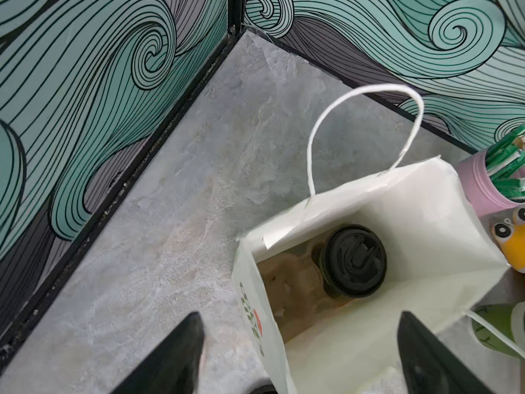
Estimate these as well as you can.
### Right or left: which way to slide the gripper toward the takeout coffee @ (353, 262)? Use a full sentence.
Relative to my fingers, the takeout coffee @ (353, 262) is on my right.

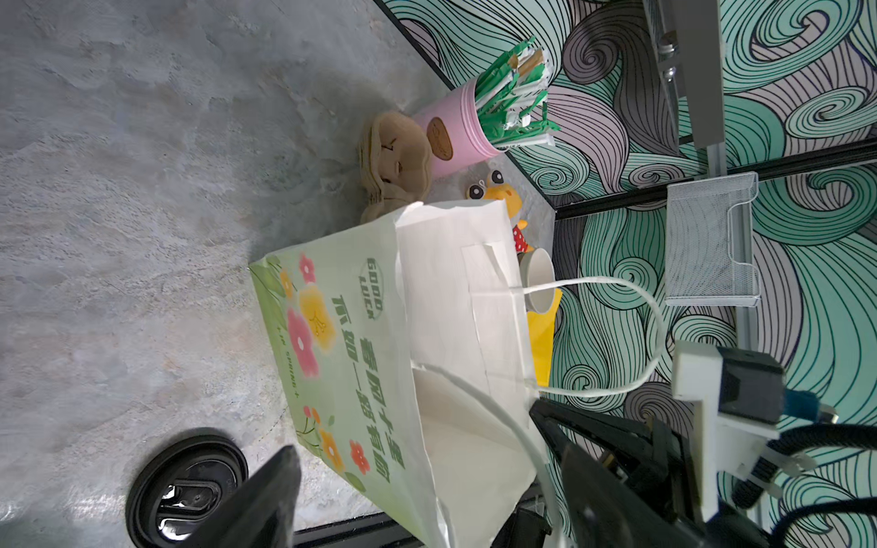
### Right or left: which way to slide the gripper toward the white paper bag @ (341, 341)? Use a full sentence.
Relative to my fingers, the white paper bag @ (341, 341) is on my left.

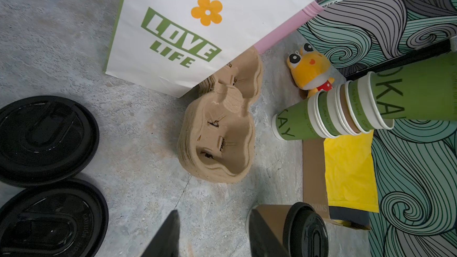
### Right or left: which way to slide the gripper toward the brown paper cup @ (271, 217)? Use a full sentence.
Relative to my fingers, the brown paper cup @ (271, 217) is on my right.

